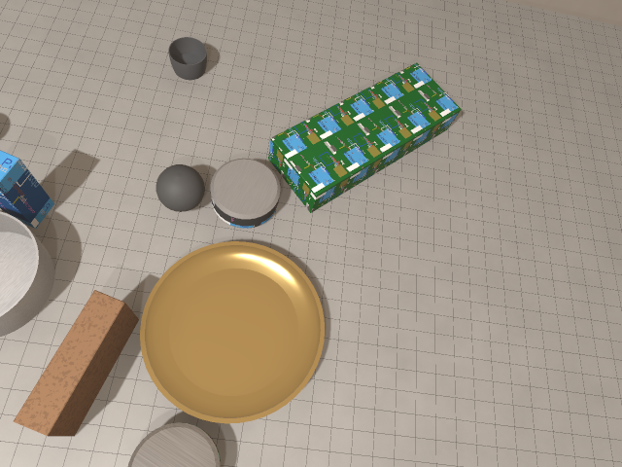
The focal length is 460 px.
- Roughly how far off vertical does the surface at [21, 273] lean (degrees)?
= 90
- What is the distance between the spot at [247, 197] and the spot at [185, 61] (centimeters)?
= 25.3
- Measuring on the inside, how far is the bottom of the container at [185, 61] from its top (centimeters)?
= 2.7
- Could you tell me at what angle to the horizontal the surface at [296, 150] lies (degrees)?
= 0
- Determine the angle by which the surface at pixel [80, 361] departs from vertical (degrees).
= 90
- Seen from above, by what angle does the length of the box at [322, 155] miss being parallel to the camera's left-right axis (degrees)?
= 37
